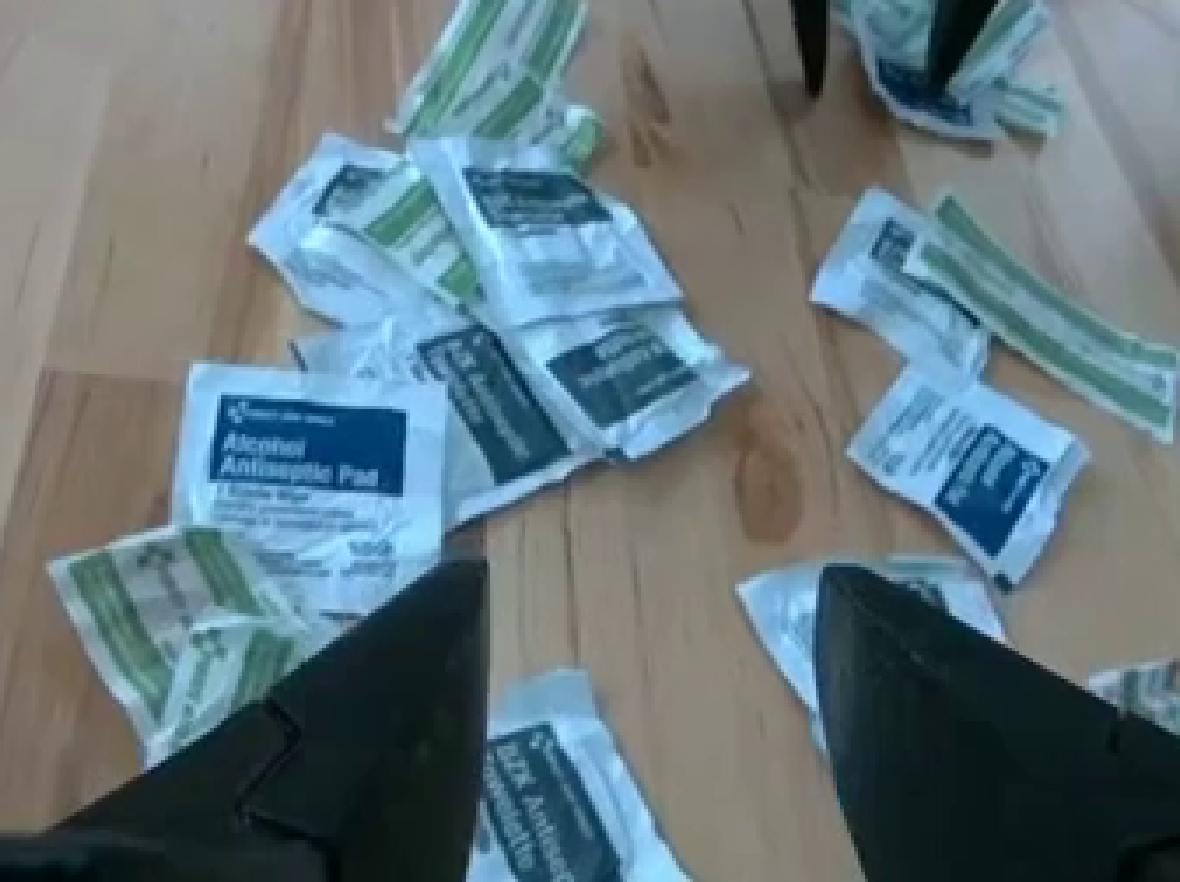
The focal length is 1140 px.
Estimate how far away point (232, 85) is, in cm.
27.7
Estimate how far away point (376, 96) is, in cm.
28.9
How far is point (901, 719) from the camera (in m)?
0.086
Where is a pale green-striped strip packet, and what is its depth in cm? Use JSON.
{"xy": [1111, 369], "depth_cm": 31.3}
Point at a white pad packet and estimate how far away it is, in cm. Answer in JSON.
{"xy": [313, 449], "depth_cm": 22.4}
